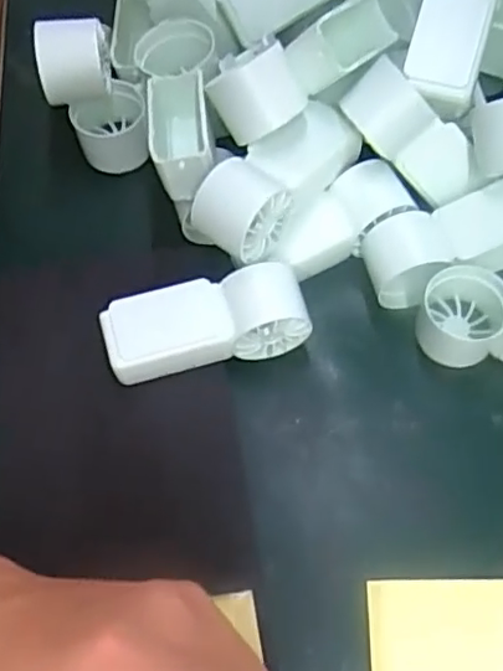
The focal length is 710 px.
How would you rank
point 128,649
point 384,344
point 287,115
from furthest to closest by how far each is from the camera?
point 384,344 > point 287,115 > point 128,649

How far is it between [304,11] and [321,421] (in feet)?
0.722

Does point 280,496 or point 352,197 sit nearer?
point 280,496

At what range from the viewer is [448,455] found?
1.069ft

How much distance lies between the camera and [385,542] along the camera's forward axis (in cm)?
30.9

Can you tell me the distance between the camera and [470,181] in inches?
13.52

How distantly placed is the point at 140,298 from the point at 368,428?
123 mm

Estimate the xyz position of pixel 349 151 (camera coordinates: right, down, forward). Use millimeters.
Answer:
(49, -90, 349)

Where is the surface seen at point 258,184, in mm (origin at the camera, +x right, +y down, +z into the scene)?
(4, -68, 323)

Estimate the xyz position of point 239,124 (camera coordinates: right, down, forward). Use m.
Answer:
(-0.005, -0.096, 0.327)

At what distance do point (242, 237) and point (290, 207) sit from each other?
0.102ft

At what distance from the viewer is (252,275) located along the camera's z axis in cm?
33.0

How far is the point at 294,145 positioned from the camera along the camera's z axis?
1.131 feet

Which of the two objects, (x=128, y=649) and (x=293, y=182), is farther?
(x=293, y=182)

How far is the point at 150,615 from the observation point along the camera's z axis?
19.9 cm

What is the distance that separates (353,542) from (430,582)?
1.43 inches

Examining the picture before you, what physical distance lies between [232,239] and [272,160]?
4.8 cm

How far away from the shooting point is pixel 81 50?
0.363 meters

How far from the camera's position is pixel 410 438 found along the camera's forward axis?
1.078 ft

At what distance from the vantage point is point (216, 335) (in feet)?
1.060

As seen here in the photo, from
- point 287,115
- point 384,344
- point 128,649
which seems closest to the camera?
point 128,649

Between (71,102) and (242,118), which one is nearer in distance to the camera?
(242,118)

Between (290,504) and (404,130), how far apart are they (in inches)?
7.32
